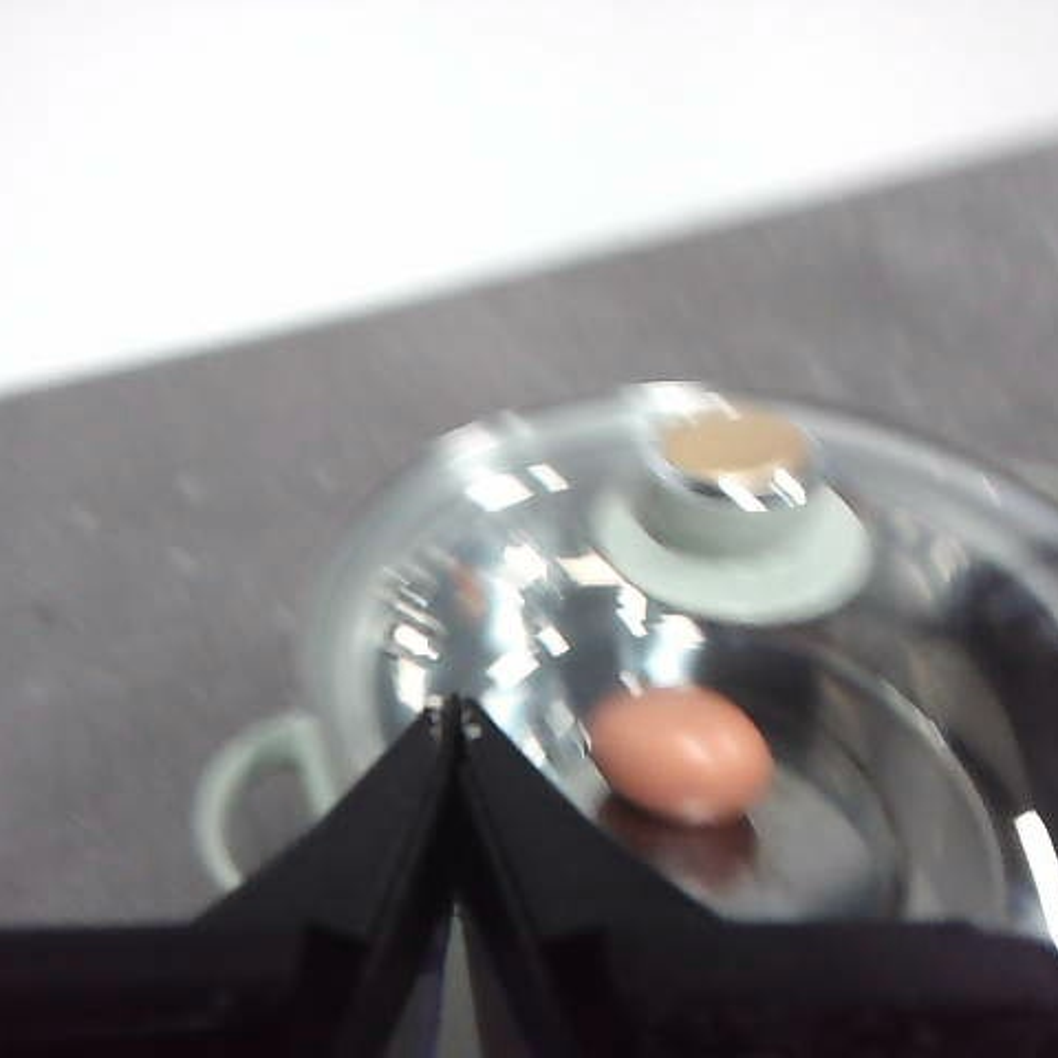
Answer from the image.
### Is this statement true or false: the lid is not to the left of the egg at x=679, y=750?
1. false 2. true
2

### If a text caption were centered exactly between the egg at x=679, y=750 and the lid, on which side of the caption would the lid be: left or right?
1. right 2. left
1

